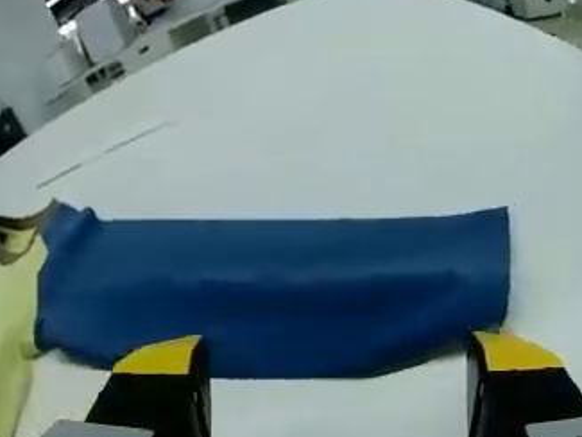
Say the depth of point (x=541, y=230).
Approx. 14.5 cm.
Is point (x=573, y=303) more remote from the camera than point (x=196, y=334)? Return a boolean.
False
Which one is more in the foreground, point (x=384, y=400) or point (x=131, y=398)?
Point (x=131, y=398).
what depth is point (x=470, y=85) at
Approx. 26.2 cm.
